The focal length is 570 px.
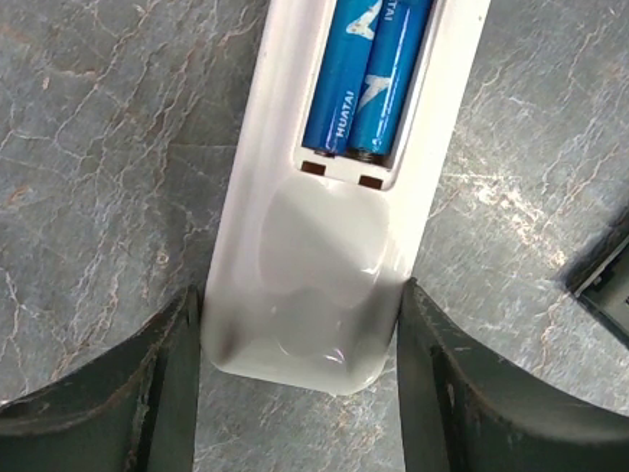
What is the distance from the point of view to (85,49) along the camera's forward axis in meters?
0.138

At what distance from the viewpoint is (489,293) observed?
15.8 centimetres

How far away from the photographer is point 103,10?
13.7 cm

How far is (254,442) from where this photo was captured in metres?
0.161

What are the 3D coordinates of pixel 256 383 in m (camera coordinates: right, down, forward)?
(-0.016, 0.041, 0.158)

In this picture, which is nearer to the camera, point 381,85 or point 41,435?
point 41,435

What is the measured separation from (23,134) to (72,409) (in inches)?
3.62

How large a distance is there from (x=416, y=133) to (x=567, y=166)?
0.051 metres

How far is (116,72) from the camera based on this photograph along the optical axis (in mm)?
140

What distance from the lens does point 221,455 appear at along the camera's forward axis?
161mm

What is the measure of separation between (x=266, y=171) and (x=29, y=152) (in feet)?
0.205

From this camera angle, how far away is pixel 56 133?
0.141 metres

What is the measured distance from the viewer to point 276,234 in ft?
0.436

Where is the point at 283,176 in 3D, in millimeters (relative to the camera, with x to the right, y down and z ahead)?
(-7, -14, 130)

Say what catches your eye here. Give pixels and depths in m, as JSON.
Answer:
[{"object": "white remote", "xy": [303, 257], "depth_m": 0.134}]

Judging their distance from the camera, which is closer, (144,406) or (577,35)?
(144,406)

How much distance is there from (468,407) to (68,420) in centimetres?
5.6

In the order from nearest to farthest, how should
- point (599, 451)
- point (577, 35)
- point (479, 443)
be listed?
point (599, 451)
point (479, 443)
point (577, 35)
